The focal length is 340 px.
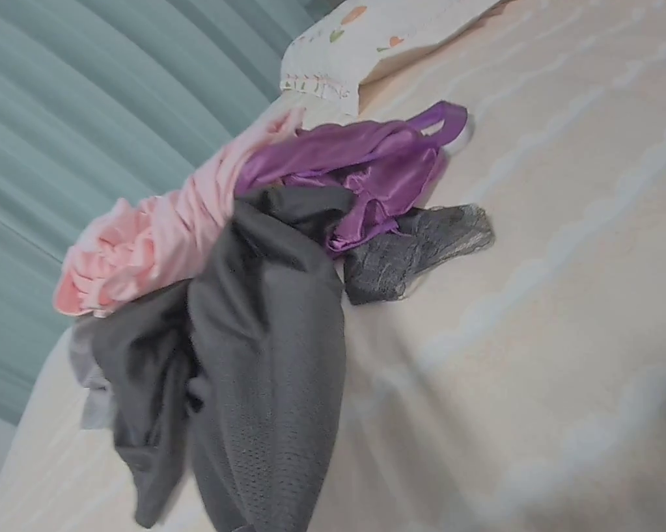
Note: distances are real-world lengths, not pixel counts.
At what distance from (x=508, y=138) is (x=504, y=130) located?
14 millimetres

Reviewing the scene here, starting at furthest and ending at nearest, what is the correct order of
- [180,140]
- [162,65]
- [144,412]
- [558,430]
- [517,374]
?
[180,140] > [162,65] > [144,412] > [517,374] > [558,430]

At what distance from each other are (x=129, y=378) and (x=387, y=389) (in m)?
0.201

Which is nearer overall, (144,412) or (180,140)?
(144,412)

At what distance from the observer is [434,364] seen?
0.160m

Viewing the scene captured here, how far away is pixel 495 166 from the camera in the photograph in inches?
9.12

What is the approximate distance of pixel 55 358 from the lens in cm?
96.5

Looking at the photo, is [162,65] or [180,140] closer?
[162,65]

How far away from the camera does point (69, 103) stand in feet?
3.475

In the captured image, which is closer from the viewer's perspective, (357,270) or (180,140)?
(357,270)

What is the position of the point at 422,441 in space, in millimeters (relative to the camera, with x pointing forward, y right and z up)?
(136, 43, -74)

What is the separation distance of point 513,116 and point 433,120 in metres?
0.074

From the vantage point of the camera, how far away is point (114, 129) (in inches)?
46.10

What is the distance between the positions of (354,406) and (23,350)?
2.261m

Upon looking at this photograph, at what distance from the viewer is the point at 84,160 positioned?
117.6 centimetres

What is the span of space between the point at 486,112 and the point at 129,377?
1.207 feet

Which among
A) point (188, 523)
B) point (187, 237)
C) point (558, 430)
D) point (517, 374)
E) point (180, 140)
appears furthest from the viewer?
point (180, 140)

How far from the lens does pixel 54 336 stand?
147.1 centimetres

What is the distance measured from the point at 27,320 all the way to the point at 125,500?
1.880m

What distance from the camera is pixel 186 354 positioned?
0.836ft

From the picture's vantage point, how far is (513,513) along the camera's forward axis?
0.317 ft

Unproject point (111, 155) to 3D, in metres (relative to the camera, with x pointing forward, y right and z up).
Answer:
(1.210, -0.873, 0.504)

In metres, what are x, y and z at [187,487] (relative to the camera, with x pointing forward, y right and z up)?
(0.188, -0.100, -0.154)
